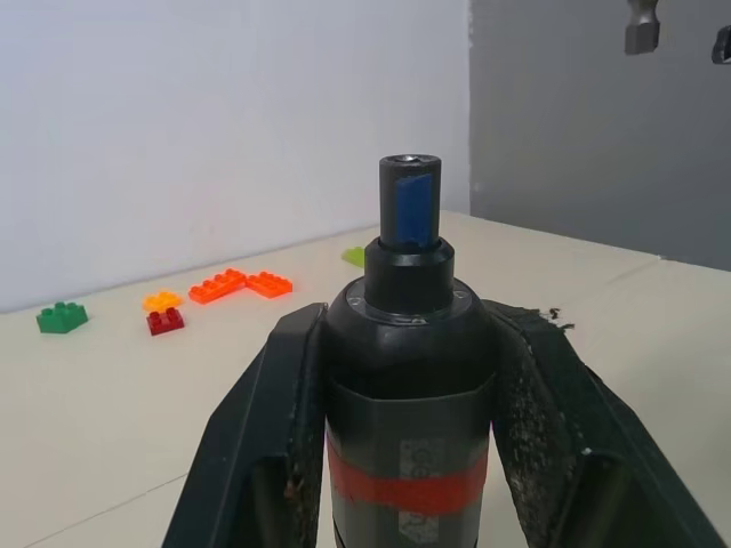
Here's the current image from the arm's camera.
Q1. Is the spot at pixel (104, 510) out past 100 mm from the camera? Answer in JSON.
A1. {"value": true}

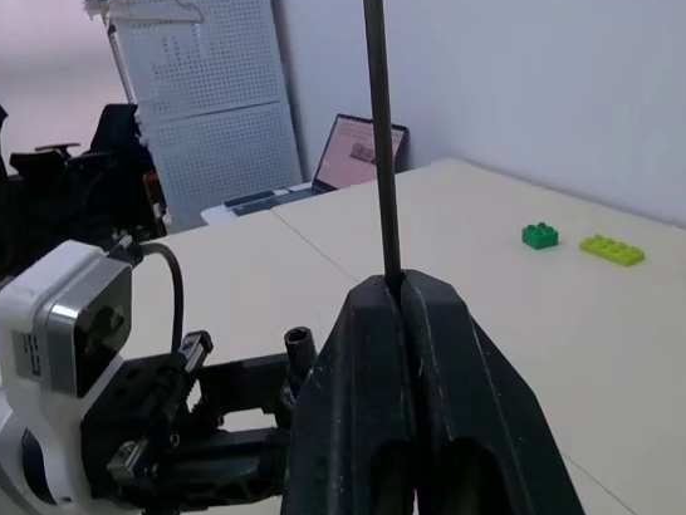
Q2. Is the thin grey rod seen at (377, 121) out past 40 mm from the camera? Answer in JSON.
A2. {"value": true}

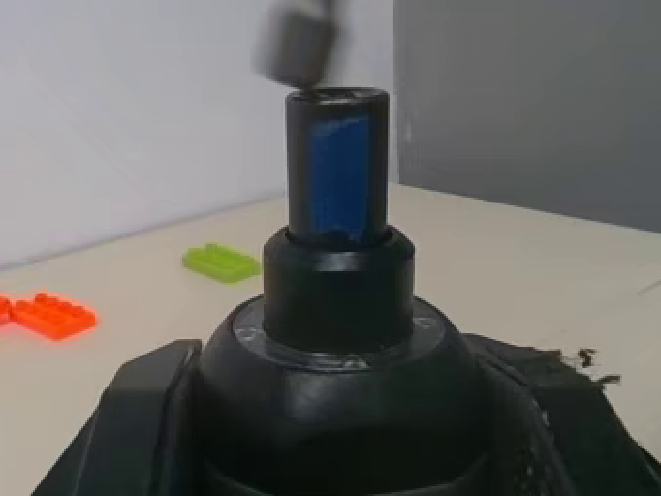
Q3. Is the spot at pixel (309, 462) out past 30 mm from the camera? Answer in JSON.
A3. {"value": true}

